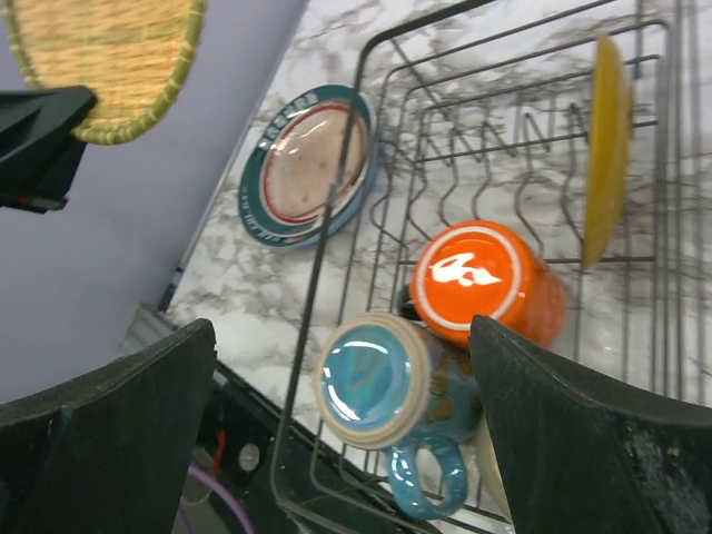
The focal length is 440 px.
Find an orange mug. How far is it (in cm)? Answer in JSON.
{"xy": [478, 269], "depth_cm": 27.7}
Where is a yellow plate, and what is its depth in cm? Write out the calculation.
Pixel: (612, 102)
Opposite edges: (602, 255), (616, 47)
Apparent span = sqrt((616 - 602)**2 + (255 - 47)**2) = 208 px
Actual span ~ 11.8 cm
Distance from the camera = focal length * actual span / apparent span = 440 * 11.8 / 208 = 25.0 cm
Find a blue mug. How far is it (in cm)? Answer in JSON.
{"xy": [394, 388], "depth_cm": 25.3}
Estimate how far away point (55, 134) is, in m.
0.268
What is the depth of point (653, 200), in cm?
32.9
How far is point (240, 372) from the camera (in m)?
0.538
